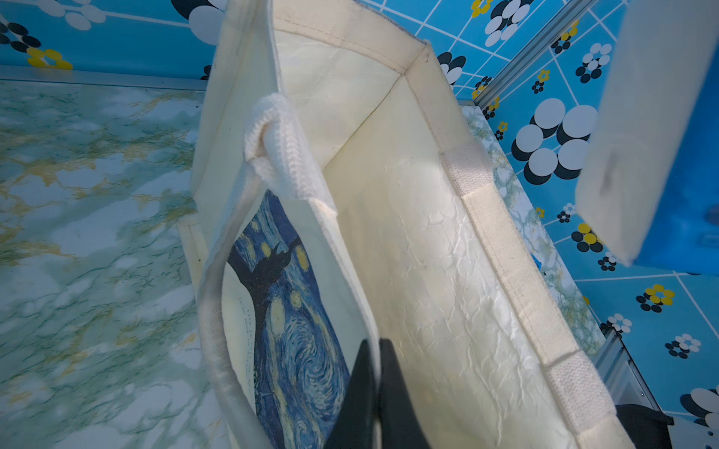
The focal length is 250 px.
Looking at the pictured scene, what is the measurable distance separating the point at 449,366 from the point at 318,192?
197 mm

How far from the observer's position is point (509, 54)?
0.728m

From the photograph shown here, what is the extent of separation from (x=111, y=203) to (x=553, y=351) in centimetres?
46.1

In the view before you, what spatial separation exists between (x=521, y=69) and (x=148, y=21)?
879 mm

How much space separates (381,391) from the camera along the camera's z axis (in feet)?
0.229

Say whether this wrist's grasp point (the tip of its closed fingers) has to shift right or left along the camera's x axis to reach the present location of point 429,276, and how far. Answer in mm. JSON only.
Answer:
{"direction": "right", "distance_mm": 51}

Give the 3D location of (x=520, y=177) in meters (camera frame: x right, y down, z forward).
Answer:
(0.479, -0.101, 0.812)

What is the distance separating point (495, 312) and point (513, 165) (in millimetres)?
764

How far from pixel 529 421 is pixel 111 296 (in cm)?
40.2

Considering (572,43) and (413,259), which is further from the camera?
(572,43)

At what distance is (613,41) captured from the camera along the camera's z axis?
59.1 cm

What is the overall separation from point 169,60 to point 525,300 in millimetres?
560

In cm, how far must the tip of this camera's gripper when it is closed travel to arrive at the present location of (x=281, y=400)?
12.4

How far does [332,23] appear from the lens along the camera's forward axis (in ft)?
0.509

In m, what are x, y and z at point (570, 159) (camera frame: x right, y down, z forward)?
(0.551, -0.132, 0.696)

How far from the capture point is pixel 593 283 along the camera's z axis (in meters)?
0.701

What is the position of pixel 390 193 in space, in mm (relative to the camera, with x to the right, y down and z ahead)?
(18, -16, 245)

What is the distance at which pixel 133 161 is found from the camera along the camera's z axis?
325 millimetres

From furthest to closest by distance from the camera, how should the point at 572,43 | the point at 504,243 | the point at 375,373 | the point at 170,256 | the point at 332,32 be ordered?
the point at 572,43 > the point at 170,256 > the point at 504,243 > the point at 332,32 > the point at 375,373

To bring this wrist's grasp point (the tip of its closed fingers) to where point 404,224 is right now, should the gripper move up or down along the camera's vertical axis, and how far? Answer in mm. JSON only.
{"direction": "up", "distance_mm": 39}

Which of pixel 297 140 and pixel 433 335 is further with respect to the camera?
pixel 433 335

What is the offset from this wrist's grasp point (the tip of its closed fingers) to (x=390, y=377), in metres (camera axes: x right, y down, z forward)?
(0.006, -0.005, -0.022)

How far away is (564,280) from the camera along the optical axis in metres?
0.677

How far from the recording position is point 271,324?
6.47 inches

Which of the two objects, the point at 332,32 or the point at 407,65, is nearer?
the point at 332,32

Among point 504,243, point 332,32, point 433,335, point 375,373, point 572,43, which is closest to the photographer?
point 375,373

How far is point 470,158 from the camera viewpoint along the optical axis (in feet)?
0.638
